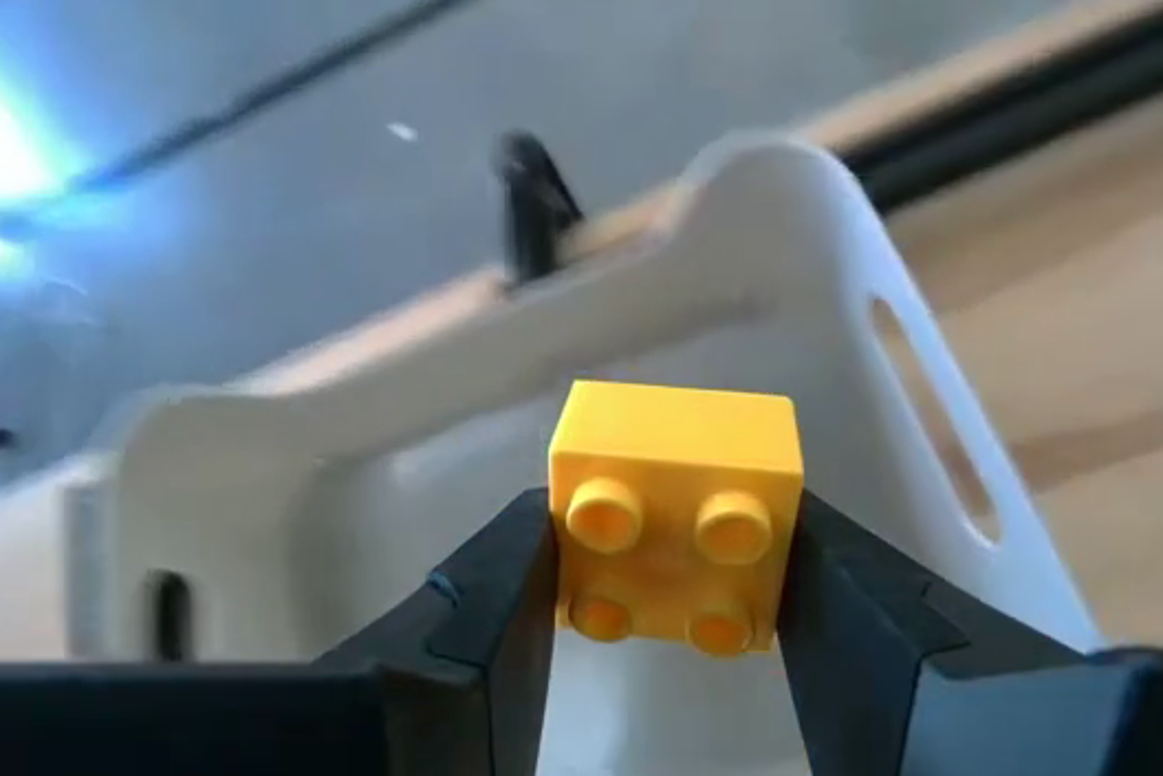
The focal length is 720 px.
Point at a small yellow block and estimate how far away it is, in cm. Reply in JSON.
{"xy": [672, 459], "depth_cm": 8.8}
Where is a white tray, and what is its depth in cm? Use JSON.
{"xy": [296, 497], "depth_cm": 24.2}
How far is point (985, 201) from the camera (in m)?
0.225
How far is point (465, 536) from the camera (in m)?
0.236
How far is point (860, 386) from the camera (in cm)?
21.6
